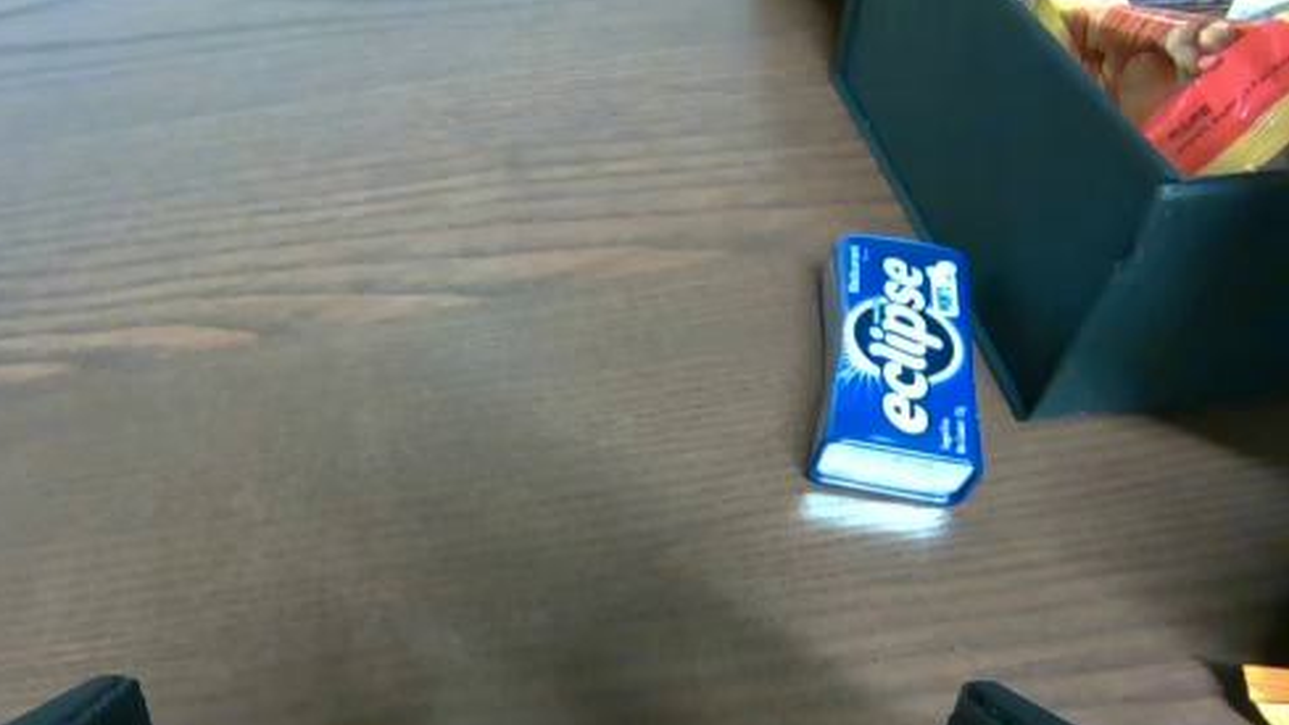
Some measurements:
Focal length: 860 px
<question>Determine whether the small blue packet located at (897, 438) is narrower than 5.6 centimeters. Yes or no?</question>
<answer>Yes.</answer>
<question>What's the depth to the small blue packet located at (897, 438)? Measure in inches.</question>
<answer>8.3 inches.</answer>
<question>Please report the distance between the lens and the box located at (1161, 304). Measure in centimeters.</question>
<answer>20.1 centimeters.</answer>
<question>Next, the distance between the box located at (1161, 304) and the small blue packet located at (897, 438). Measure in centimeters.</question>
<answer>6.8 centimeters.</answer>
